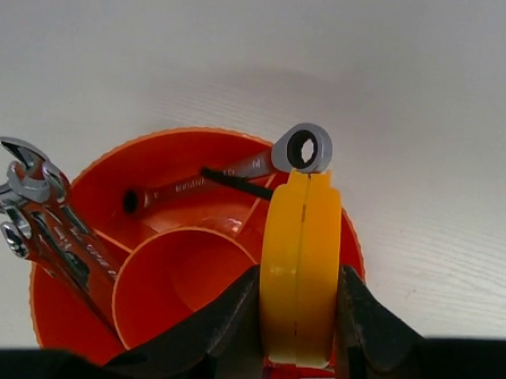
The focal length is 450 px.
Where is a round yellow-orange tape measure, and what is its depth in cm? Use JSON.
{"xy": [302, 236], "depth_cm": 12.3}
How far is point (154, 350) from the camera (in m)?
0.077
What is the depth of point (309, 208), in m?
0.129
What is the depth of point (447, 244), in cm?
30.4
